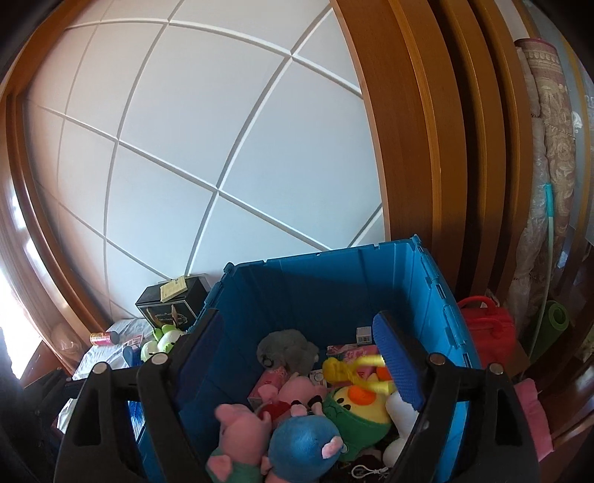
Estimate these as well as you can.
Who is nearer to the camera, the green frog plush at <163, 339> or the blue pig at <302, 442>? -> blue pig
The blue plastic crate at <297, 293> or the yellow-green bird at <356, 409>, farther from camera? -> blue plastic crate
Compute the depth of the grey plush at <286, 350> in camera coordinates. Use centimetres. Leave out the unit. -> 47.9
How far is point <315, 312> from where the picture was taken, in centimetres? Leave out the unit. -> 51.9
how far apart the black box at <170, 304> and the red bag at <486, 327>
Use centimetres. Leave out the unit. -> 93.2
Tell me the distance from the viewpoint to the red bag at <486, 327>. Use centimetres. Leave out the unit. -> 39.4
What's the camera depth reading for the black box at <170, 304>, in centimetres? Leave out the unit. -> 67.3
